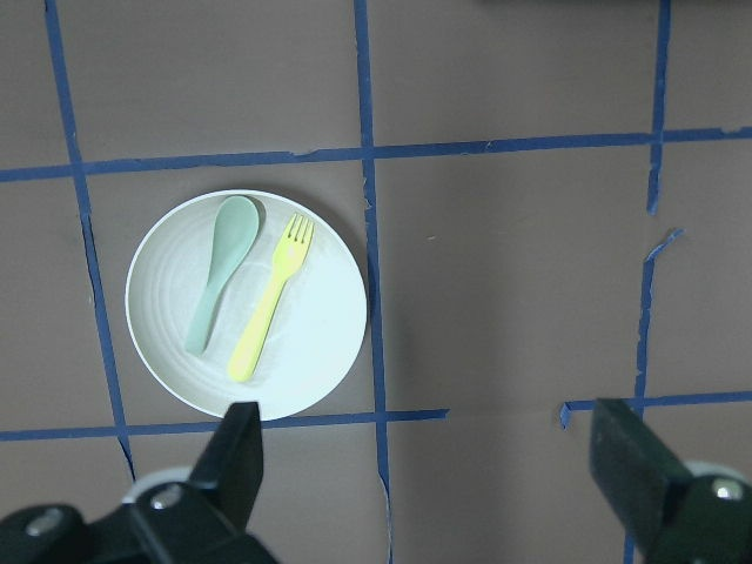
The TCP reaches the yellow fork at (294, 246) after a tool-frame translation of 9.4 cm to the left, 0.4 cm up and 30.4 cm forward.
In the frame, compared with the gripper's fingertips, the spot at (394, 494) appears lower.
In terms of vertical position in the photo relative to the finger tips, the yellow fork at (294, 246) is further up.
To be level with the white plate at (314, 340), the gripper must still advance 31.4 cm.
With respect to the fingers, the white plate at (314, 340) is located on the left.
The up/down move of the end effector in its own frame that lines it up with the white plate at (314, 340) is 8.1 cm down.
